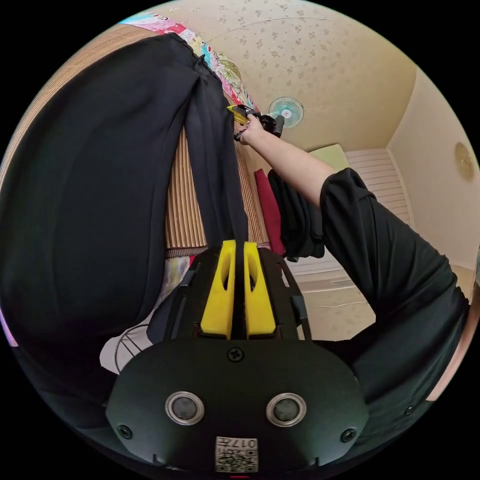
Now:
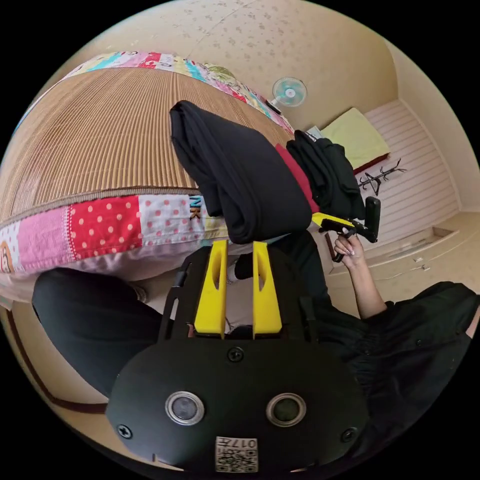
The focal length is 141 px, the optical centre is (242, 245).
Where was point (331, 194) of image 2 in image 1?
[300, 239]
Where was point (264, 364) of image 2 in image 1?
on the gripper
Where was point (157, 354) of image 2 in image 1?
on the gripper
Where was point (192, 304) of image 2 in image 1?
on the gripper
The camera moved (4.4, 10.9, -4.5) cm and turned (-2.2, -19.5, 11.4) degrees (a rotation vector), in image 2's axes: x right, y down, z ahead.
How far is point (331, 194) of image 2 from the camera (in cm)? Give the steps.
Same point in image 1: (300, 239)
Lens distortion: too large to triangulate
Depth by eye: about 54.2 cm
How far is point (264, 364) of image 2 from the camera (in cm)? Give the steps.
Same point in image 1: it moves with the camera, so can't triangulate
Depth by eye: about 4.2 cm
